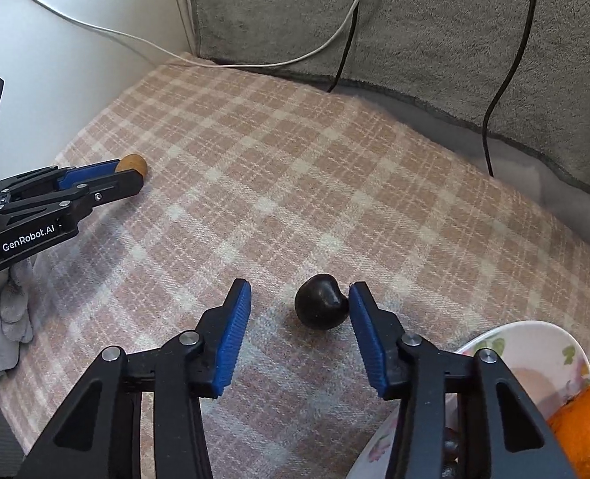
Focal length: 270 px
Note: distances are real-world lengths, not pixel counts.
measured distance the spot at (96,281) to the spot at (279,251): 13.4cm
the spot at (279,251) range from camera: 15.8cm
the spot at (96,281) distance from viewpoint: 15.2cm
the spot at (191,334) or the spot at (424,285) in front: the spot at (191,334)
